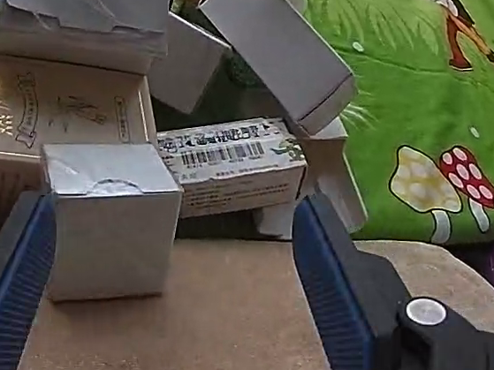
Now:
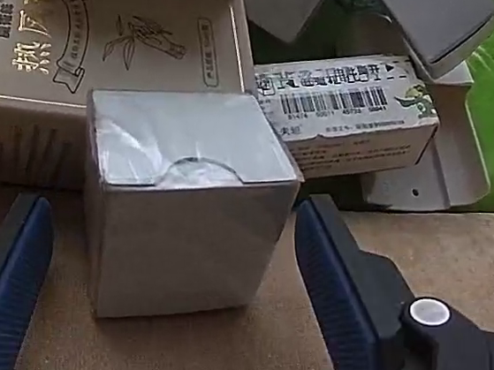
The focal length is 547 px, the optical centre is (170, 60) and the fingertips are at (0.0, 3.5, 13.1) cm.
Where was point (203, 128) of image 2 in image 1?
[119, 165]
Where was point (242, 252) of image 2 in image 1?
[151, 246]
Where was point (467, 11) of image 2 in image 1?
[322, 81]
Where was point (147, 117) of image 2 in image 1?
[81, 159]
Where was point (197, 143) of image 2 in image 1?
[114, 173]
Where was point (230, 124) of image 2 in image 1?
[137, 162]
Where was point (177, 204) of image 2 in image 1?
[107, 210]
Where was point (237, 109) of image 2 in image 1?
[141, 153]
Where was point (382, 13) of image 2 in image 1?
[262, 87]
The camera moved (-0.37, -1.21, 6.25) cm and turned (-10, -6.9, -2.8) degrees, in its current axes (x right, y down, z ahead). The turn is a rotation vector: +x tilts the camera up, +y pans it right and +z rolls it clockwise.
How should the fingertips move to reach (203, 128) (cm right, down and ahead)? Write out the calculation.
Same point in image 1: (119, 165)
Lens distortion: small
With the camera's turn undone = (119, 165) rotated by (10, 6.9, 2.8) degrees = (183, 67)
Disparity in y = 67 - 128 = -61 px
Pixels from centre = 67 - 60 = 7 px
Depth = (focal length * move down - pixels from centre * move ahead) / disparity = (547 * (-1.21) - 7 * 6.25) / (-61) = (-661.87 - 43.75) / (-61) = -705.62 / (-61) = 11.6 cm
Right of the camera = (x - centre x) * depth / focal length = (203 - 170) * 11.6 / 547 = 0.7 cm
Down from the camera = (y - centre y) * depth / focal length = (128 - 60) * 11.6 / 547 = 1.4 cm
From the fingertips = (right, down, depth) - fingertips = (0.7, 1.4, 11.6) - (0.0, 3.5, 13.1) = (0.7, -2.1, -1.5) cm
Between the fingers? no
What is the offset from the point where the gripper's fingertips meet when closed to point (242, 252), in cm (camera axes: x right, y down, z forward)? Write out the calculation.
Same point in image 1: (151, 246)
Lens distortion: significant, but it mostly cancels in the depth
With the camera's turn undone = (151, 246) rotated by (10, 6.9, 2.8) degrees = (210, 145)
Disparity in y = 145 - 252 = -107 px
Pixels from centre = 145 - 60 = 85 px
Depth = (focal length * move down - pixels from centre * move ahead) / disparity = (547 * (-1.21) - 85 * 6.25) / (-107) = (-661.87 - 531.25) / (-107) = -1193.12 / (-107) = 11.2 cm
Right of the camera: about 1.5 cm
Down from the camera: about 4.1 cm
From the fingertips = (right, down, depth) - fingertips = (1.5, 4.1, 11.2) - (0.0, 3.5, 13.1) = (1.5, 0.6, -1.9) cm
Between the fingers? yes
